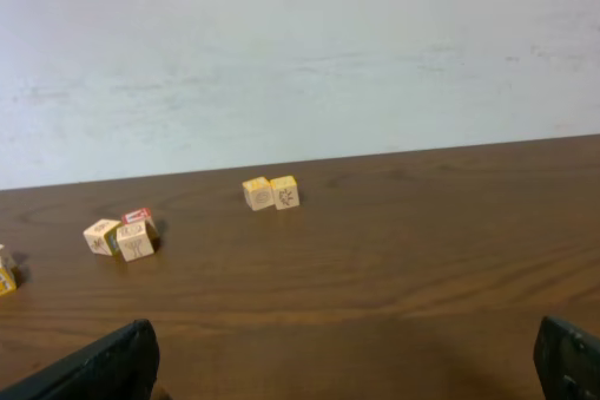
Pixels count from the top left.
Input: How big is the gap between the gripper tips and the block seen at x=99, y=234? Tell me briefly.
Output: About 41.2 centimeters from the block seen at x=99, y=234.
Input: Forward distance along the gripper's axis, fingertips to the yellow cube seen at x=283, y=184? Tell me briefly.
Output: 37.5 centimeters more.
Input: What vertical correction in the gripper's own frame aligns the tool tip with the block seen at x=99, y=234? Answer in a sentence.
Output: It's 12.4 centimeters down in the gripper's frame.
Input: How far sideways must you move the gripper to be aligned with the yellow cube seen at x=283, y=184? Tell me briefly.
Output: 7.1 centimeters to the left or so.
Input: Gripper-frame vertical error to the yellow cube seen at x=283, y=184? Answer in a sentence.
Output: Move 9.7 centimeters down.
